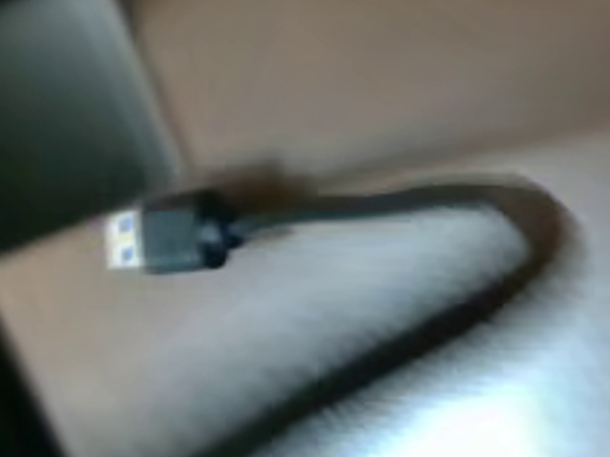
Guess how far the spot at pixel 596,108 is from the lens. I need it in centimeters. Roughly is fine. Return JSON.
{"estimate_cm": 15}
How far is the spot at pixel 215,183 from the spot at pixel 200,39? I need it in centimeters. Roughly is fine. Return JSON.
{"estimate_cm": 3}
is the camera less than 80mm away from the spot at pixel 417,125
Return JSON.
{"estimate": false}
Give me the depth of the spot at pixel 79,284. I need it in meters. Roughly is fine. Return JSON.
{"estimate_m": 0.21}
